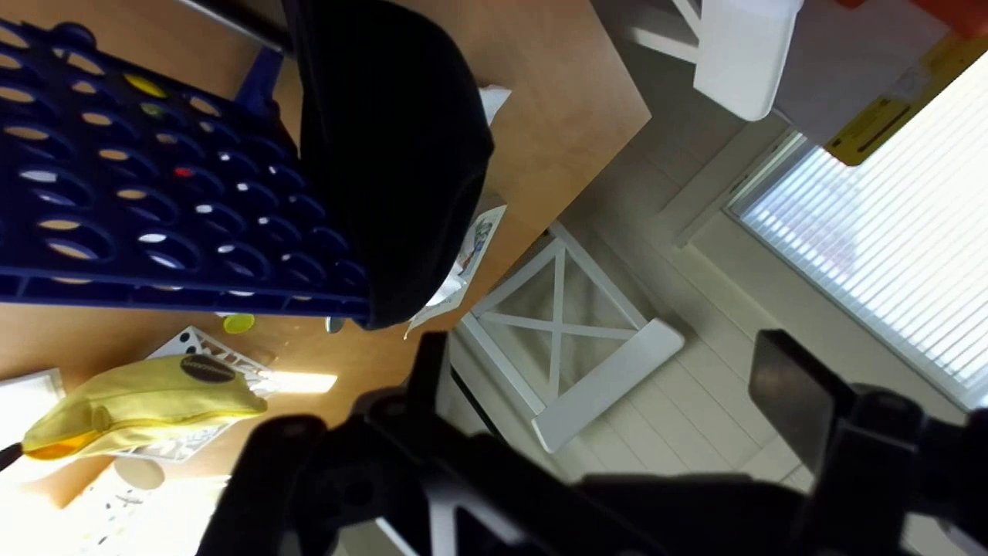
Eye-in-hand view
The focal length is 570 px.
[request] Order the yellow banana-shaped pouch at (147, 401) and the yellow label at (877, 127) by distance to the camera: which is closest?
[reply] That would be the yellow banana-shaped pouch.
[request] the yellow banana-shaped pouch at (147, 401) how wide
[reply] Roughly 85 millimetres.
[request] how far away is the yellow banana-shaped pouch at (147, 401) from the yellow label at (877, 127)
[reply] Roughly 1465 millimetres.
